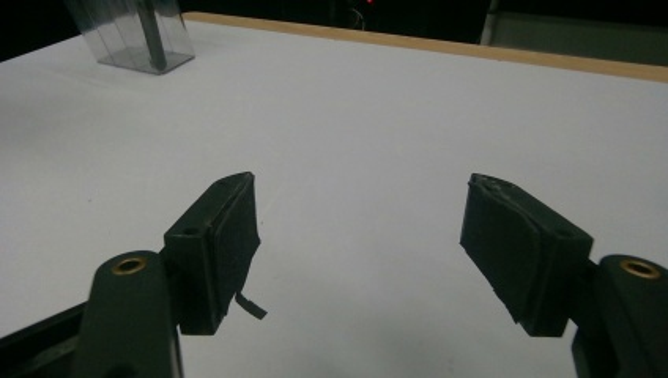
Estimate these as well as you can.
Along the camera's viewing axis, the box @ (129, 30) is 36.9 cm out.
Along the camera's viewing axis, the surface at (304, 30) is 53.8 cm out.
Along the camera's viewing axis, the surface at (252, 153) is 26.7 cm out.
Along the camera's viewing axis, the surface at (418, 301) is 16.4 cm out.
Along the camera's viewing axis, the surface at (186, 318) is 7.5 cm out.
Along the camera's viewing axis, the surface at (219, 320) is 7.7 cm out.
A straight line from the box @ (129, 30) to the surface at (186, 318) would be 40.2 cm long.
